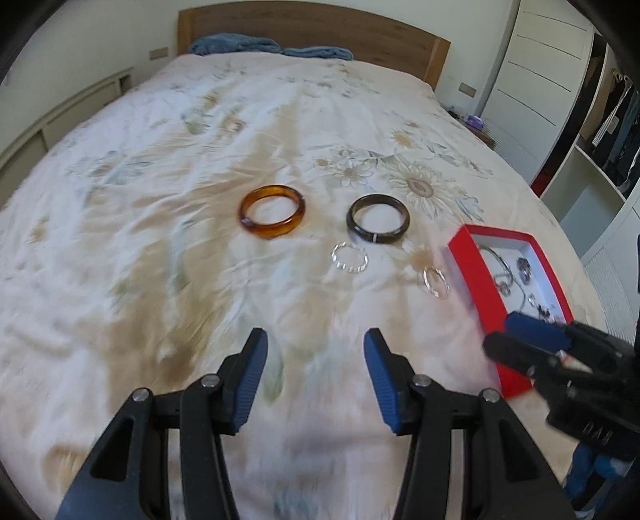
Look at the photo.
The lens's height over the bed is 191 millimeters.
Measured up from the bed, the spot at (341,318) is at 0 millimeters.
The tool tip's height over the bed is 65 millimeters.
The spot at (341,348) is 0 millimeters above the bed.
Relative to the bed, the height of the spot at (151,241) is 22 millimeters.
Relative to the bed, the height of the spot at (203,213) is 18 millimeters.
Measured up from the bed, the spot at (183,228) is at 18 millimeters.
